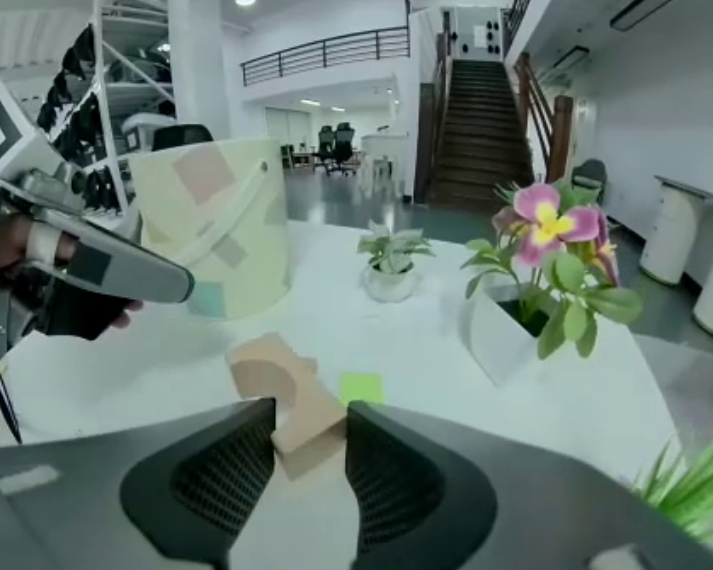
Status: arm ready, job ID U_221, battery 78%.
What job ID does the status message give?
The job ID is U_221.
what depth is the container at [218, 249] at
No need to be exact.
About 22 cm
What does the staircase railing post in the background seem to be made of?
Wood
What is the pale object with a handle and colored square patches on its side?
A bucket
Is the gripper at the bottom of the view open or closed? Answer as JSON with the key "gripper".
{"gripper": "open"}
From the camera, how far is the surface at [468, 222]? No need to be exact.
About 230 cm
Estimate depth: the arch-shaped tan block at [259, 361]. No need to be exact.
About 12 cm
